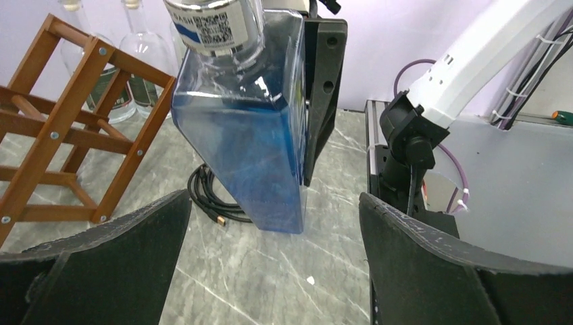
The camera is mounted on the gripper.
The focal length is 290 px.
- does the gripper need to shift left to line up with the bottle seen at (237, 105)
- Yes
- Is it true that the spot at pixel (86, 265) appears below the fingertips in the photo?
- Yes.
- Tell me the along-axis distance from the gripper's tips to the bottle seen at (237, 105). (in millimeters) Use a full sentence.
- In the pointing direction, the distance still to close between the jaws and the bottle seen at (237, 105) is 12 millimeters.
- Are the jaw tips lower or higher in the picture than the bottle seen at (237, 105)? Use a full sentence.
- The jaw tips are lower in the picture.
